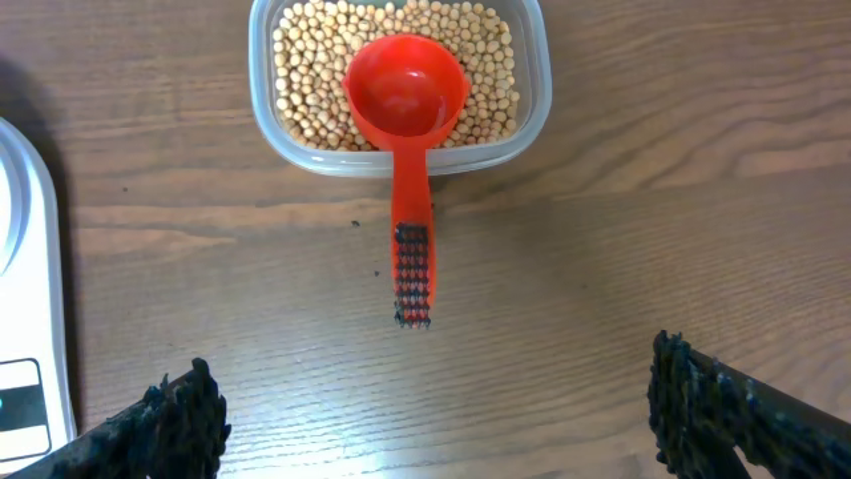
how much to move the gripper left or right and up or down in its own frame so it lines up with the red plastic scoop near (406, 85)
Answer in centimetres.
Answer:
left 1.0 centimetres; up 4.8 centimetres
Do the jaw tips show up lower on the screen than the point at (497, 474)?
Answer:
no
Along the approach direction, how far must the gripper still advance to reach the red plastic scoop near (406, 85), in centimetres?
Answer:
18.1 centimetres
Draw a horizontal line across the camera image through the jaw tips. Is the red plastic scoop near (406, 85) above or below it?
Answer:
above
